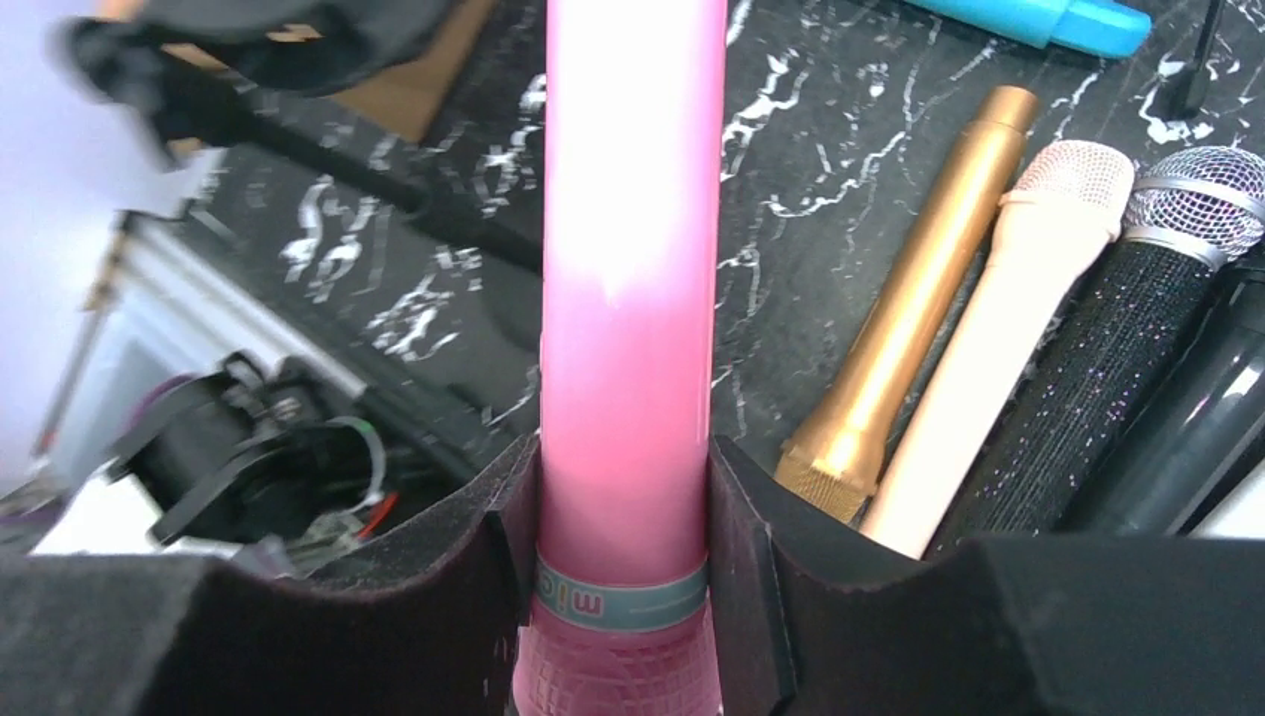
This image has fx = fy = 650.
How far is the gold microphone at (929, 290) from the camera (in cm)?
31.0
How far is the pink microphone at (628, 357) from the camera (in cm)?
12.2
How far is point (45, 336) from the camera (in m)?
0.544
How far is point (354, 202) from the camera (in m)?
0.470
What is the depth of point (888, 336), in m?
0.313
